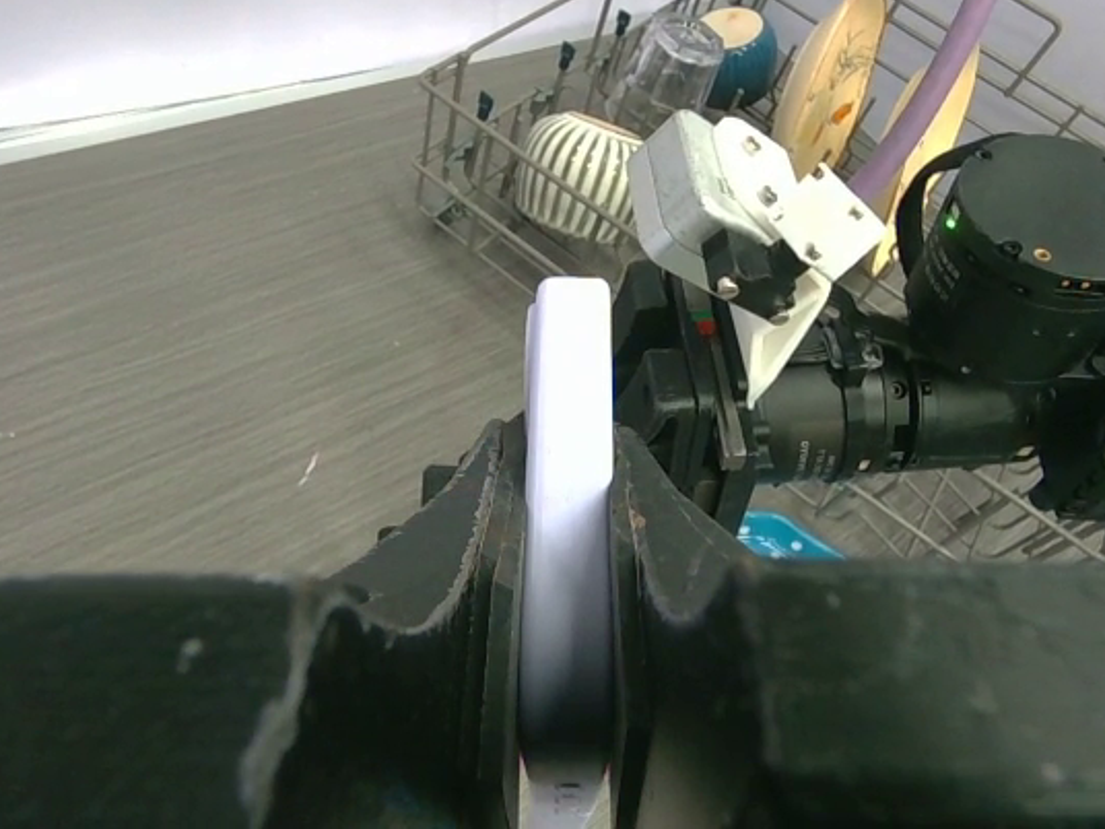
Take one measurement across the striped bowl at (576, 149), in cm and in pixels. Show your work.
Physical size ~ 8.2 cm
Edge pixels: (565, 233), (595, 118)
Apparent size = sqrt((595 - 565)**2 + (233 - 118)**2) = 119 px
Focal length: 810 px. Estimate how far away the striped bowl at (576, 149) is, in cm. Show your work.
Distance from the camera = focal length * physical size / apparent size = 810 * 8.2 / 119 = 55.8 cm
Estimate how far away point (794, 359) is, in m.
0.262
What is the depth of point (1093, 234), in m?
0.209
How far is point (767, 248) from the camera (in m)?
0.200
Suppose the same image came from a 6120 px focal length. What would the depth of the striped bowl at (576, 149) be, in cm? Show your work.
Distance from the camera = focal length * physical size / apparent size = 6120 * 8.2 / 119 = 421.7 cm
